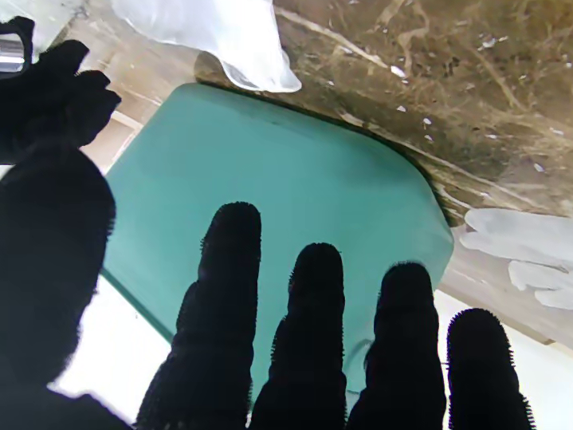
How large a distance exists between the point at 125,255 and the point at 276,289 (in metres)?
0.103

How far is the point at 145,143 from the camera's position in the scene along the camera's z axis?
31.0cm

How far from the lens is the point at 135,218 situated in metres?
0.270

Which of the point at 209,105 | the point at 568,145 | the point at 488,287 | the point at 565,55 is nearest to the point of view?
the point at 565,55

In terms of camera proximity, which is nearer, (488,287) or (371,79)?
(371,79)

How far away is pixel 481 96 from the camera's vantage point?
0.161 m

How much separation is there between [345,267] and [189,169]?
0.119 m

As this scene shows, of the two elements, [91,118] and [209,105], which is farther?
[209,105]

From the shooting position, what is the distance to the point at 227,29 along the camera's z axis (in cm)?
19.5

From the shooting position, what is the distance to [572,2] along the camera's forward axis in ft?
0.357

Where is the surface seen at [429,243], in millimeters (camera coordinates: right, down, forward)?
(86, 17, 267)

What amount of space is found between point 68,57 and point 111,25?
0.110 metres

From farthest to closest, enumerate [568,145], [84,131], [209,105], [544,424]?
1. [544,424]
2. [209,105]
3. [84,131]
4. [568,145]

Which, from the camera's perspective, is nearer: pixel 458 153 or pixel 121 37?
pixel 458 153

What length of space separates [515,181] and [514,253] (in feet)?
0.309

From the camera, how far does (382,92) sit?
0.645ft

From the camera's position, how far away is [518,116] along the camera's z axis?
0.159 m

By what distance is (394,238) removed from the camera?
0.760ft

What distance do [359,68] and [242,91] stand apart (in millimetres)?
121

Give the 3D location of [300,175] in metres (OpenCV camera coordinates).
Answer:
(0.007, -0.021, 0.235)

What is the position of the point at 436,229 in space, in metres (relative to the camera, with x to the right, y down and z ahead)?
(0.092, 0.009, 0.272)

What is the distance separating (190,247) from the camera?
9.42 inches

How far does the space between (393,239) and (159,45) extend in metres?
0.206
